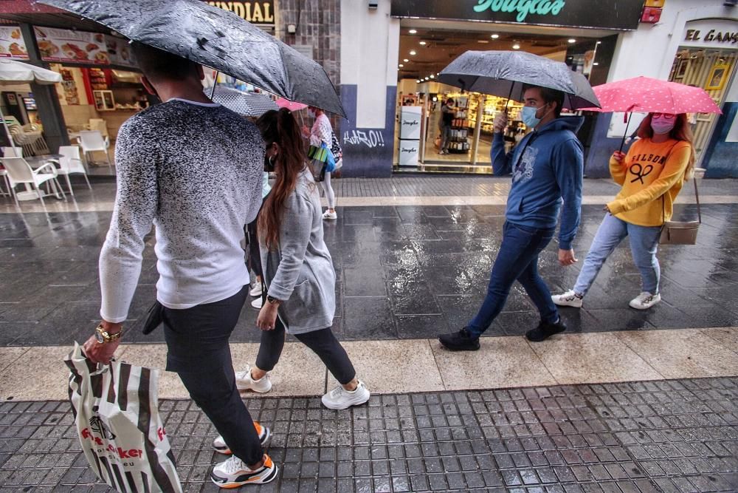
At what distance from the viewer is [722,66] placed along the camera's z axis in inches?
374

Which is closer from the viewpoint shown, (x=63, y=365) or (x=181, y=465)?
(x=181, y=465)

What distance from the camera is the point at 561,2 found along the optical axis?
8406 mm

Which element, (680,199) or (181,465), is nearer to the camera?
(181,465)

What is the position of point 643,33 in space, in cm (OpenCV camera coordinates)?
(618, -478, 892)

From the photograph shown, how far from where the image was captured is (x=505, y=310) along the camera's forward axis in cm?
371

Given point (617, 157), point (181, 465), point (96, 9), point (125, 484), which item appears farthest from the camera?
point (617, 157)

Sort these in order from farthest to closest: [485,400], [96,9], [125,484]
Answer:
[485,400] > [125,484] > [96,9]

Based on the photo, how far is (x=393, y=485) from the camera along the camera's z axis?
205cm

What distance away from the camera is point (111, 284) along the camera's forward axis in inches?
52.0

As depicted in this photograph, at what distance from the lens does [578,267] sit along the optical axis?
466 centimetres

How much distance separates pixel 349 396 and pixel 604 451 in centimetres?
149

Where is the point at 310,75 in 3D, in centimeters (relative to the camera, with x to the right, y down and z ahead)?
(-23, -66, 153)

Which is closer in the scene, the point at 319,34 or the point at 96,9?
the point at 96,9

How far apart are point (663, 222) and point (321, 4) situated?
7.66 meters

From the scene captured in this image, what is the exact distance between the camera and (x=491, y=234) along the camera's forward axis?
18.8 ft

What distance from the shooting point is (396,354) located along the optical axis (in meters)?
3.06

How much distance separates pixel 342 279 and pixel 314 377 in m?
1.59

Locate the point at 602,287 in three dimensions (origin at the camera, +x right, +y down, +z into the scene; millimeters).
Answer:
(2502, 435, 4250)

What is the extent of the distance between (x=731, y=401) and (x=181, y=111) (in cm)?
363

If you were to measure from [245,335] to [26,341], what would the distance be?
1712mm

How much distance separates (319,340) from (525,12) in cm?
904

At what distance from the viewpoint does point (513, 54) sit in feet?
8.25
